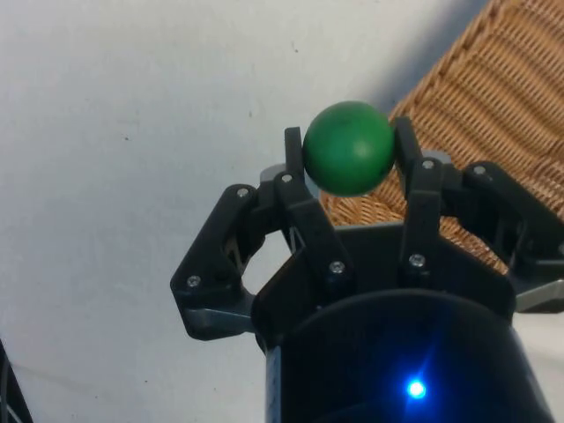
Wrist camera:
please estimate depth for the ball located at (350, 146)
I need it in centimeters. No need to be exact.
20 cm
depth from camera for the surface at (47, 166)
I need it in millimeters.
503 mm
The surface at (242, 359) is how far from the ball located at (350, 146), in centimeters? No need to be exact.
50 cm
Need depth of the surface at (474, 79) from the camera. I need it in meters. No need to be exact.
0.46 m
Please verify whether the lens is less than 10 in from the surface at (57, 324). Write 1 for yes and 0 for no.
0
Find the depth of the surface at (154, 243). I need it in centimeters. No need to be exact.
55 cm
